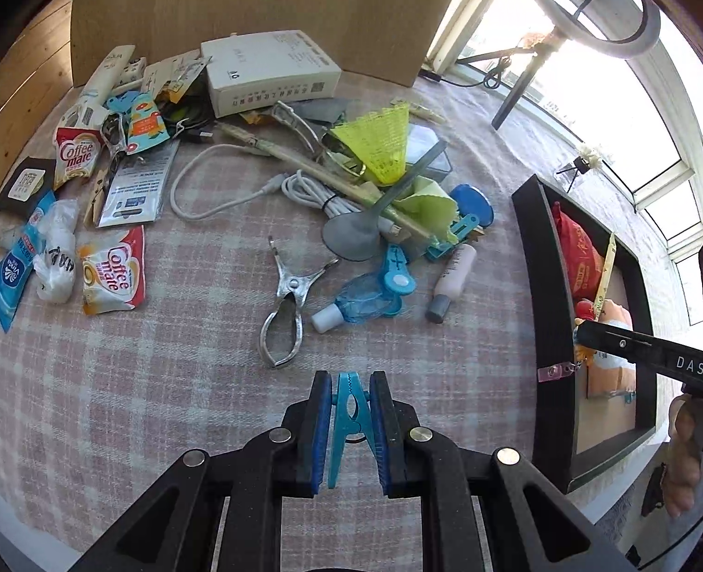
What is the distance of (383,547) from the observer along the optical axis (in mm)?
135

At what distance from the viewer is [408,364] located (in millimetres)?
189

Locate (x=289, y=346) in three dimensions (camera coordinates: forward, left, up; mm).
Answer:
(172, 39, -37)

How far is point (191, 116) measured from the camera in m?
0.207

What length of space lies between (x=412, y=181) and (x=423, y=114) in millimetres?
162

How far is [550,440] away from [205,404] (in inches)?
10.79

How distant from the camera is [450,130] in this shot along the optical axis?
308 mm

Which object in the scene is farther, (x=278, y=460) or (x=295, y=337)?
(x=295, y=337)

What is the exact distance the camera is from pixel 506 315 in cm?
22.8

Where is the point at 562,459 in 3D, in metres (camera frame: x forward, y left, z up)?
(0.156, -0.180, -0.142)

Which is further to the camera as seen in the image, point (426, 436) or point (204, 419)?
point (204, 419)

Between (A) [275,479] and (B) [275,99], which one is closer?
(A) [275,479]

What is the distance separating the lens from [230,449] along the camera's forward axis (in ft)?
0.458

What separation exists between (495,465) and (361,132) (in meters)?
0.207

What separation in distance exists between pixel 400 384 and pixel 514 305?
140 millimetres

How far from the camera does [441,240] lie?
19.2cm

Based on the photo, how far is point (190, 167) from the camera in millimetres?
196

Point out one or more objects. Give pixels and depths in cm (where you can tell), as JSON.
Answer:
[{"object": "yellow shuttlecock", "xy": [379, 138], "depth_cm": 18.2}, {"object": "white carton", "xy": [268, 68], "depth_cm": 19.3}, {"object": "metal clip", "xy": [284, 310], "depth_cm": 17.9}, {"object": "small blue spray bottle", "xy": [356, 303], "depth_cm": 17.6}, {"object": "coiled white cable", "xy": [305, 189]}, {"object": "teal clothespin", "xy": [351, 421], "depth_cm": 10.2}]
